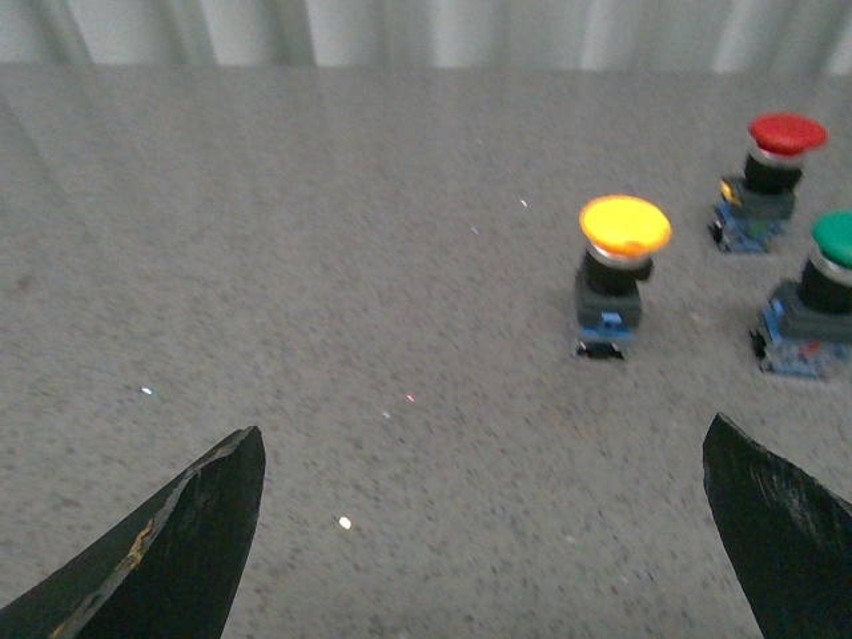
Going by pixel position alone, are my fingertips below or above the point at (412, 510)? Above
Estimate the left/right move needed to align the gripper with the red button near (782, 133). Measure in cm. Right: 18.6 centimetres
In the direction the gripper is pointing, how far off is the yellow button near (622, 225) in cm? Roughly 14.8 centimetres
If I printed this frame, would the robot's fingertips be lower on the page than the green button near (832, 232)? Yes
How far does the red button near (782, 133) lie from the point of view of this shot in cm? Roughly 28.9 centimetres
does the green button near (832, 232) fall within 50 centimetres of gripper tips Yes
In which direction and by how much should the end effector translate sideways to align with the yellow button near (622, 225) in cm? Right: 7.8 centimetres
